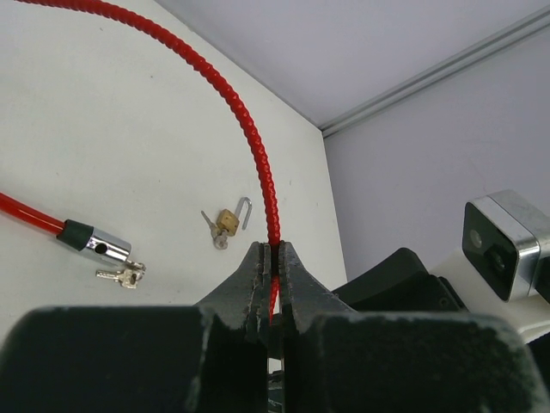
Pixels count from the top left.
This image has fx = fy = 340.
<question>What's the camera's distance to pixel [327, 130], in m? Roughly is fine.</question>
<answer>0.86</answer>
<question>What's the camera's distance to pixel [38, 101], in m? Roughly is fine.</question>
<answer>0.32</answer>
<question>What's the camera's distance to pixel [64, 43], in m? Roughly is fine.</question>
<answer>0.36</answer>
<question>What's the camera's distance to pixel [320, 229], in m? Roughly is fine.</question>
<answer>0.67</answer>
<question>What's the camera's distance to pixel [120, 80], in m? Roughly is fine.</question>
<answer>0.41</answer>
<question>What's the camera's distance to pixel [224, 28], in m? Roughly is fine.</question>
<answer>0.59</answer>
